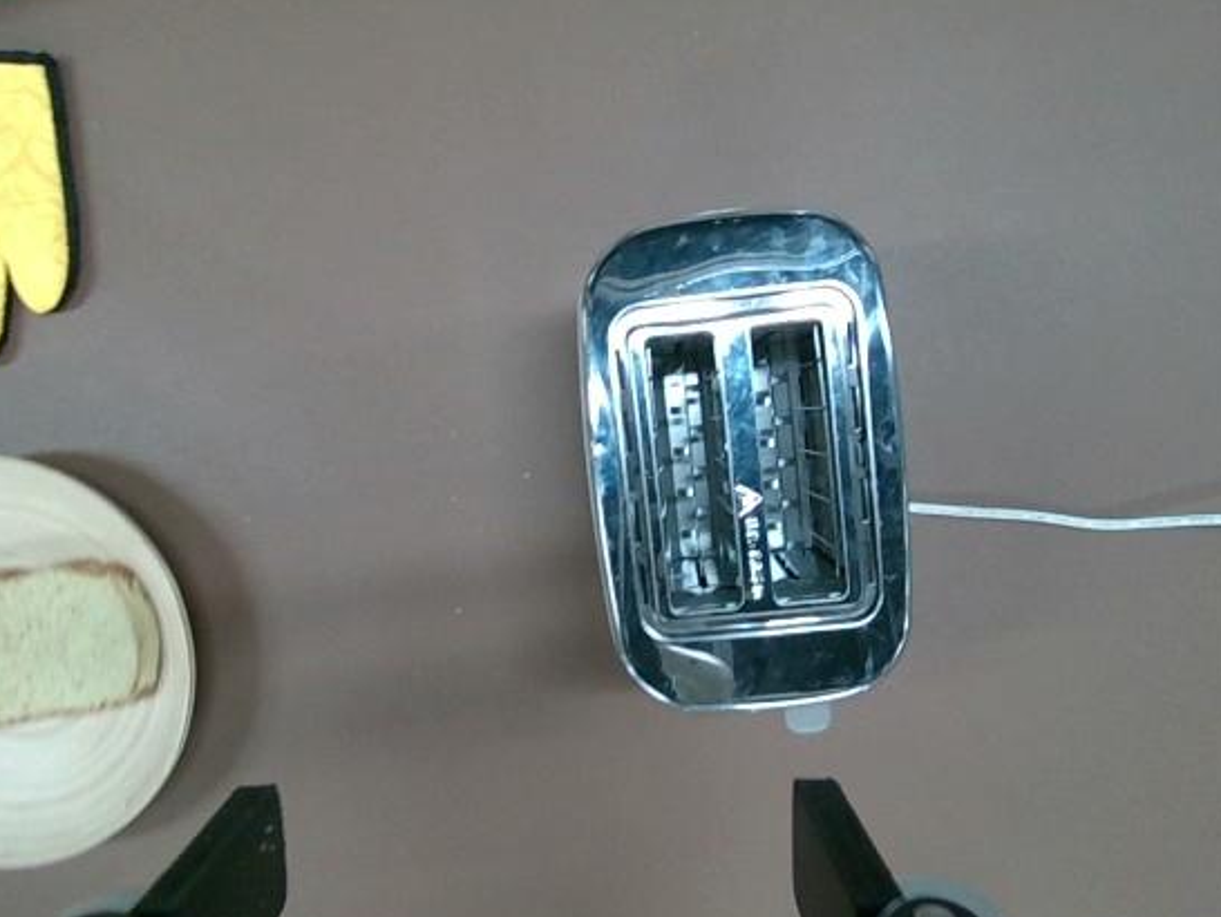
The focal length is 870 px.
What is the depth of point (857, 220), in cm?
58.6
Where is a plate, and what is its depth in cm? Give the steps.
Position in the image: (32, 792)
Edge pixels: (34, 464), (34, 864)
Size in pixels = 864 - 464 = 400 px
True size ≈ 29.9 cm
Depth = focal length * true size / size in pixels = 870 * 29.9 / 400 = 65.0 cm
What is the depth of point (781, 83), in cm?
58.2
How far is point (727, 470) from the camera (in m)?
0.43
